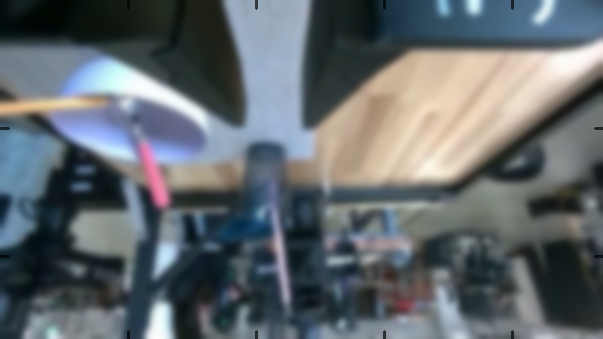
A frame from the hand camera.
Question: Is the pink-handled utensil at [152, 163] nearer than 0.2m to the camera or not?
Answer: no

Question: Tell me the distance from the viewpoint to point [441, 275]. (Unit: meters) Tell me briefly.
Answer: Approximately 4.74m.

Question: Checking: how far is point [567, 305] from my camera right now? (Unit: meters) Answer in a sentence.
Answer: It's 4.28m away.

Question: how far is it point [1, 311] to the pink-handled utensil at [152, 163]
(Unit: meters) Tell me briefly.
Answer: Somewhere around 0.56m.

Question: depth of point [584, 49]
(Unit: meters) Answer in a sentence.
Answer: It's about 0.34m away.

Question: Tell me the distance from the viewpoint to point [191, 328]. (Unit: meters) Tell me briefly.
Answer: Looks like 2.18m.

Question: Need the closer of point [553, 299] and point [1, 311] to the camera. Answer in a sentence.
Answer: Point [1, 311] sits closer.

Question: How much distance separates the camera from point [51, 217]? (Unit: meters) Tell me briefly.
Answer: 0.74m.

